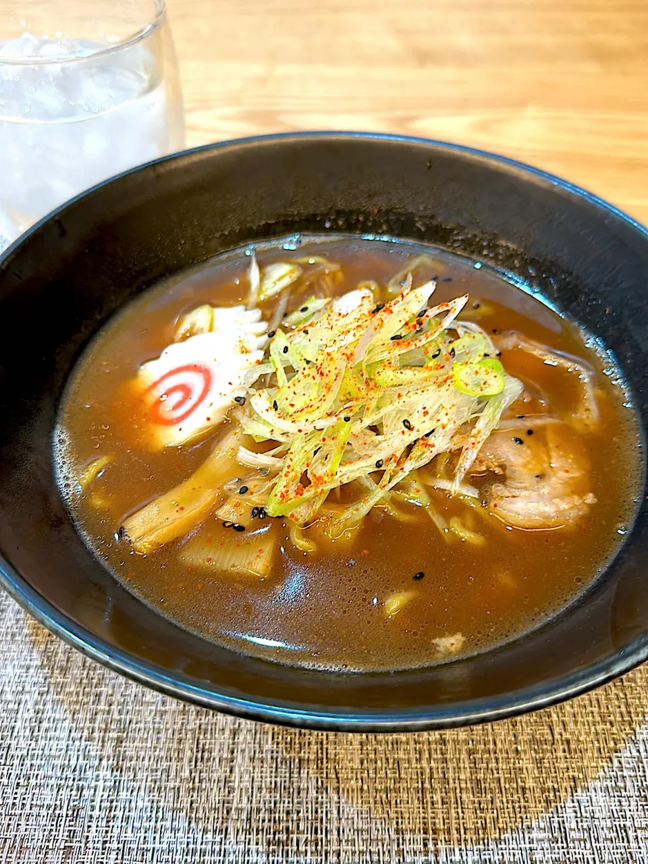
The breadth of the shredded green onion is about 7.8 centimetres.
